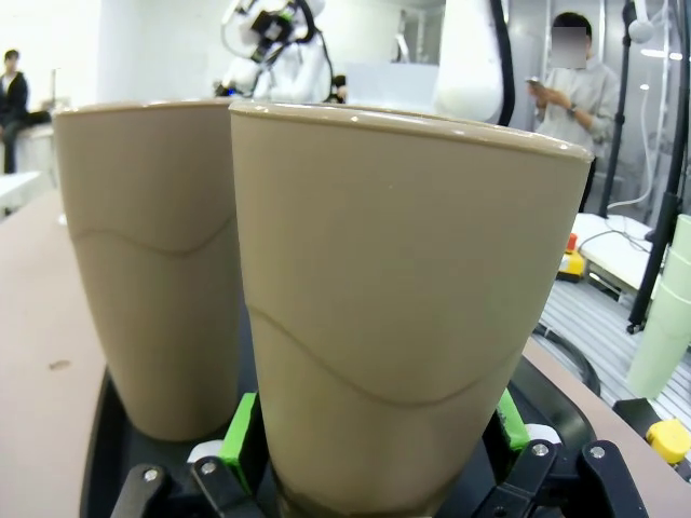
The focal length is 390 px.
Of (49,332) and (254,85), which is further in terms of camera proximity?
(254,85)

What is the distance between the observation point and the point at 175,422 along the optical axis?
16.5 centimetres

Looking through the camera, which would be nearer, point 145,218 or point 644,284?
point 145,218

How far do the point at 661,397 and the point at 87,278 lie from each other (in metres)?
0.656

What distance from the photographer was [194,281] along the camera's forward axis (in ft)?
0.457

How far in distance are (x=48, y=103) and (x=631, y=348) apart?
418.7 cm

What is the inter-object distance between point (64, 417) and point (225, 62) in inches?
176.97

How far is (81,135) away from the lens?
0.333 ft

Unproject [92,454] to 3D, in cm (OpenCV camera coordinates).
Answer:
(-11.8, 8.8, 13.9)

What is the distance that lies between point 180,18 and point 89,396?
4589 millimetres

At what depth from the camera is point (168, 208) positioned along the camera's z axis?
0.397ft

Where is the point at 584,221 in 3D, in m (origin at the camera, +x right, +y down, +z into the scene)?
(0.690, -0.123, 1.005)

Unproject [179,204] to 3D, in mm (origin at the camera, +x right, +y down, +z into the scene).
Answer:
(-56, -20, 123)

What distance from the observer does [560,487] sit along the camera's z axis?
0.262 feet

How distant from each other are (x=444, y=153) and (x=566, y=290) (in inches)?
32.11

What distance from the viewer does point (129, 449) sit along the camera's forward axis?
0.160 meters

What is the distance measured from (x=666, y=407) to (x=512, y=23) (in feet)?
12.045

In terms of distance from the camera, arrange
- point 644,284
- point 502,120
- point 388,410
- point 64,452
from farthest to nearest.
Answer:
1. point 502,120
2. point 644,284
3. point 64,452
4. point 388,410

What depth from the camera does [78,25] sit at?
225.3 centimetres

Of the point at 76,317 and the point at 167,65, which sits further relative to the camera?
the point at 167,65

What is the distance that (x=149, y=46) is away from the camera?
11.275 feet

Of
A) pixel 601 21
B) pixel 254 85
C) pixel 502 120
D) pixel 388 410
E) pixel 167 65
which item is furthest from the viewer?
pixel 167 65

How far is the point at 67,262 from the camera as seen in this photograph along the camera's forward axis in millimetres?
343
